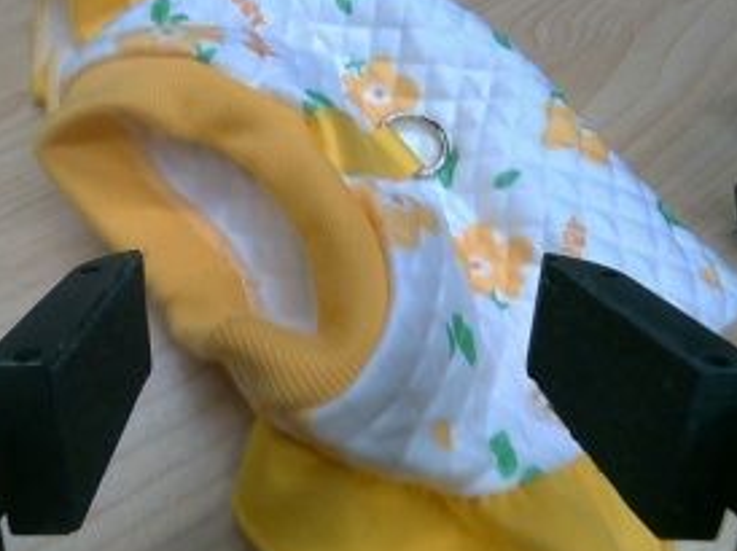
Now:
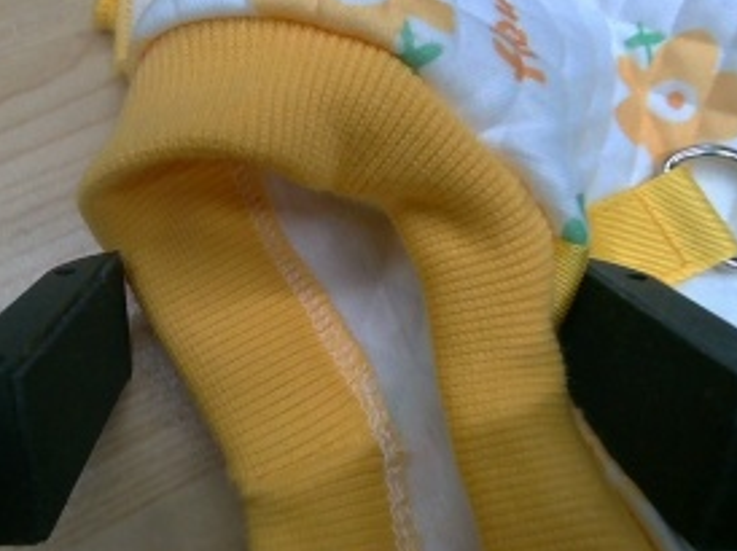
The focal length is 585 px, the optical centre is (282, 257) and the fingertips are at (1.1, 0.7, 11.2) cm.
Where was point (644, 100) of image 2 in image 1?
[362, 95]
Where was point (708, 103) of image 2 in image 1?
[395, 93]
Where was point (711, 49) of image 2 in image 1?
[390, 65]
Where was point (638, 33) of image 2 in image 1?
[352, 61]
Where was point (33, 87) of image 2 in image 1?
out of view
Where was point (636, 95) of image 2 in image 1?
[356, 91]
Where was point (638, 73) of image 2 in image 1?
[356, 82]
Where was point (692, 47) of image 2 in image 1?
[380, 65]
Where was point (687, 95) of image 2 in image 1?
[384, 90]
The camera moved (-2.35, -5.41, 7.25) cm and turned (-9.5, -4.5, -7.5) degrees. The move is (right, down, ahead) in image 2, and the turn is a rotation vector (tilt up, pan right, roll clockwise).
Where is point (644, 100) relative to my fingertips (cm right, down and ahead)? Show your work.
Same point in image 1: (362, 95)
Lens distortion: small
Without the rotation = (362, 95) rotated by (9.5, 4.5, 7.5) degrees = (445, -3)
Shift in x = 445 - 644 = -199 px
Pixels from centre = 445 - 282 = 163 px
Depth = (focal length × move right - pixels from centre × move ahead) / shift = (585 × (-2.35) - 163 × 7.25) / (-199) = (-1374.75 - 1181.75) / (-199) = -2556.5 / (-199) = 12.8 cm
Right of the camera = (x - centre x) × depth / focal length = (644 - 282) × 12.8 / 585 = 7.9 cm
Down from the camera = (y - centre y) × depth / focal length = (100 - 257) × 12.8 / 585 = -3.4 cm
From the fingertips = (right, down, depth) - fingertips = (7.9, -3.4, 12.8) - (1.1, 0.7, 11.2) = (6.8, -4.1, 1.6) cm
Between the fingers? no
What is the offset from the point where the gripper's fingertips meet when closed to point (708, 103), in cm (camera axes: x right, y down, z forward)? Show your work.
Same point in image 1: (395, 93)
Lens distortion: small
Without the rotation = (395, 93) rotated by (9.5, 4.5, 7.5) degrees = (481, -1)
Shift in x = 481 - 708 = -227 px
Pixels from centre = 481 - 282 = 199 px
Depth = (focal length × move right - pixels from centre × move ahead) / shift = (585 × (-2.35) - 199 × 7.25) / (-227) = (-1374.75 - 1442.75) / (-227) = -2817.5 / (-227) = 12.4 cm
Right of the camera ≈ 9.2 cm
Down from the camera ≈ -3.3 cm
From the fingertips = (right, down, depth) - fingertips = (9.2, -3.3, 12.4) - (1.1, 0.7, 11.2) = (8.1, -4.0, 1.2) cm
Between the fingers? no
